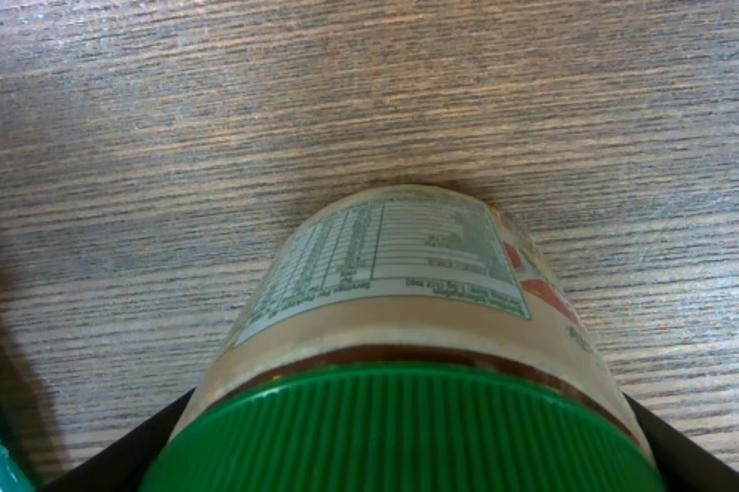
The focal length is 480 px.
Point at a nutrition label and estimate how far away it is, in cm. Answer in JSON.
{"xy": [397, 247], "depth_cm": 7.6}
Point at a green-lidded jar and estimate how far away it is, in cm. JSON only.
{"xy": [406, 375], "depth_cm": 5.2}
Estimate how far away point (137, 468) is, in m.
0.06
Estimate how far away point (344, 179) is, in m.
0.11
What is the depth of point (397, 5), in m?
0.09
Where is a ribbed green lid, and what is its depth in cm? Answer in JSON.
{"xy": [423, 427], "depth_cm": 4.7}
